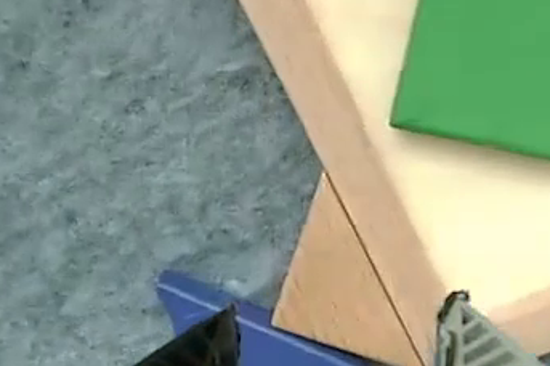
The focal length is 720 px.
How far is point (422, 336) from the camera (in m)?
0.15
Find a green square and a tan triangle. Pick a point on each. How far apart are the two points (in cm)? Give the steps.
Green square: at (512, 32), depth ~ 13.0 cm
Tan triangle: at (334, 304), depth ~ 14.8 cm
Gap in the image plane ~ 5.9 cm
Depth gap = 14.8 - 13.0 = 1.8 cm
Straight-line distance = sqrt(gap in the image plane**2 + depth gap**2) = sqrt(5.9**2 + 1.8**2) = 6.2 cm
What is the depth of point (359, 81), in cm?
14.3
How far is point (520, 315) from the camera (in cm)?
14.6
